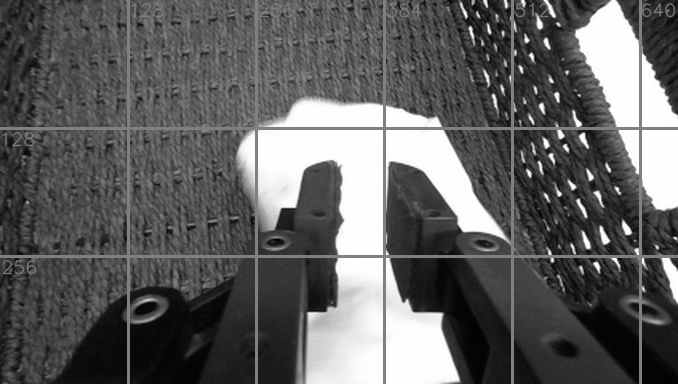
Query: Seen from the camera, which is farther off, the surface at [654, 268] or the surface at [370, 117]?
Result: surface at [370, 117]
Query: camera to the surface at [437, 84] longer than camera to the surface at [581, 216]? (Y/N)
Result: Y.
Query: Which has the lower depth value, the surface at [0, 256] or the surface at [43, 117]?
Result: surface at [0, 256]
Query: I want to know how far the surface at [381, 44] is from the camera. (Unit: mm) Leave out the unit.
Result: 219
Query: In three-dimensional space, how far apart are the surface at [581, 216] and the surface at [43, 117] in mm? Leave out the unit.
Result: 271
